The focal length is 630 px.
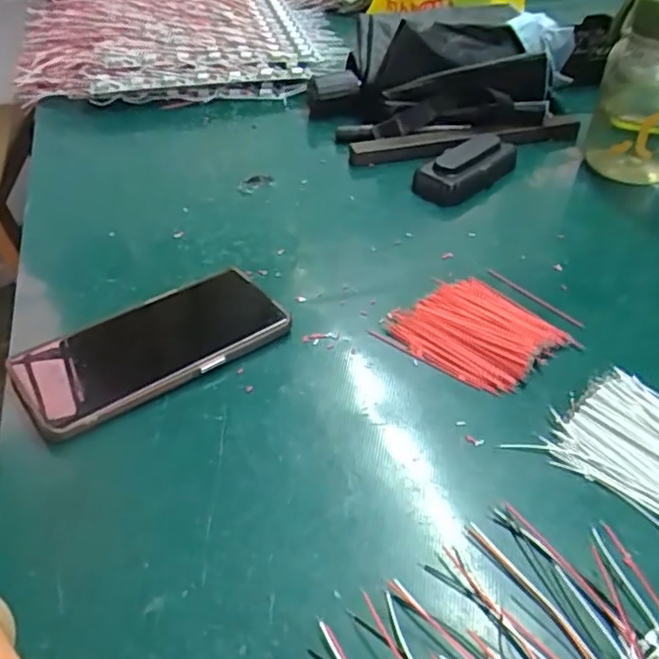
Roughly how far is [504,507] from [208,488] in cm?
15.1

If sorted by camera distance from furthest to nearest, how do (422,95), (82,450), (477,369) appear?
(422,95) → (477,369) → (82,450)

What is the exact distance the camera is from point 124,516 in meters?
0.316

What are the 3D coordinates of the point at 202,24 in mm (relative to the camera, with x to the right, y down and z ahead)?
(-153, -367, 758)

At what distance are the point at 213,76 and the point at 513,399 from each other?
500 millimetres

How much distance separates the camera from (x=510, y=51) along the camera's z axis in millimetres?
598

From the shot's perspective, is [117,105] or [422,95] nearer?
[422,95]

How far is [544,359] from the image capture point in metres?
0.397

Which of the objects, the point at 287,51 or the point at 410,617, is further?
the point at 287,51

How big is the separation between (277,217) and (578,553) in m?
0.340

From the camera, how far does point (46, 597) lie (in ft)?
0.925

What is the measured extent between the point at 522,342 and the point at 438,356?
0.053 m

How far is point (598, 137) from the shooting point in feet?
1.943

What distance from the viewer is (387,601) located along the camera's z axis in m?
0.285

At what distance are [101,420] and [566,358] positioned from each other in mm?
286

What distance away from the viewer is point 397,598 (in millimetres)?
285

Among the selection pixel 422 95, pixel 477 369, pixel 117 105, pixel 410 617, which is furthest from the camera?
pixel 117 105

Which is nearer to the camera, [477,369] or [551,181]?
[477,369]

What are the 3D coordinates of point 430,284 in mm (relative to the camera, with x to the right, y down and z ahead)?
(73, -33, 455)

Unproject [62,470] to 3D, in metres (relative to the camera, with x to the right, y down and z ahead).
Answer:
(-0.143, 0.075, 0.337)

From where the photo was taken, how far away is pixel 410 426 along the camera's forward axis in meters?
0.361

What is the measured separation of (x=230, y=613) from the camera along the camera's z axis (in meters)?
0.279

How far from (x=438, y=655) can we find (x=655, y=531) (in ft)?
0.418
